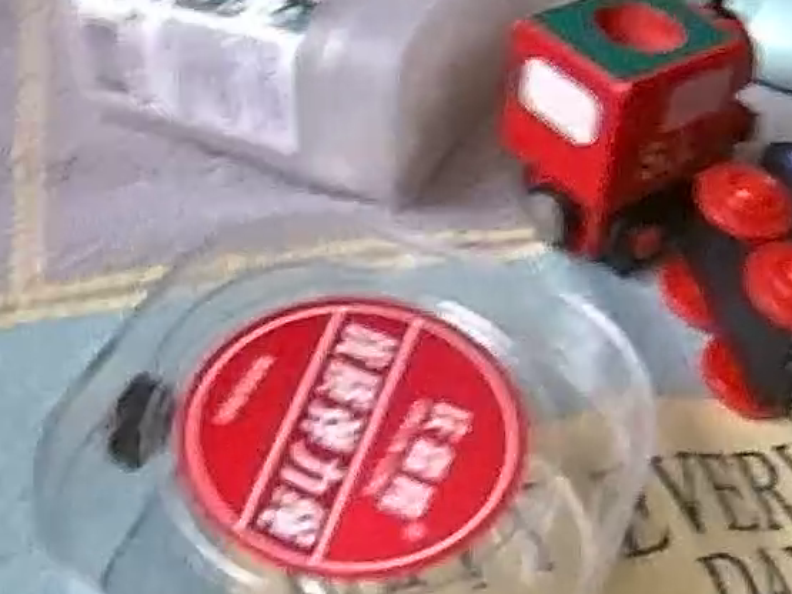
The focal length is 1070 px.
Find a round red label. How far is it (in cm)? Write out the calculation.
Location: (350, 434)
Edge pixels: (177, 438), (525, 438)
Size in the image = 525 - 177 = 348 px
True size ≈ 4.4 cm
Depth = focal length * true size / size in the image = 1070 * 4.4 / 348 = 13.5 cm
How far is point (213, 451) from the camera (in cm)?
13.1
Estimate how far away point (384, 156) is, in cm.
19.7
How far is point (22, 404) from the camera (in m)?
0.183
